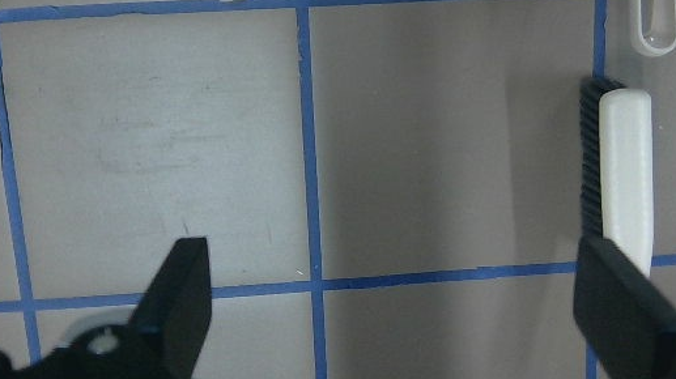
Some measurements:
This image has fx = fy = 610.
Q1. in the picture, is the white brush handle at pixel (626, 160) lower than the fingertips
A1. No.

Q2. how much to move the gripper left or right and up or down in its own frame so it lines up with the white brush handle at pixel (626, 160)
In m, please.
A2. Right: 0.187 metres, down: 0.061 metres.

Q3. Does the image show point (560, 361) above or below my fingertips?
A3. Below.

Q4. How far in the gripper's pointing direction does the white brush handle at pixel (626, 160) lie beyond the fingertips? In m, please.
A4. Approximately 0.290 metres.

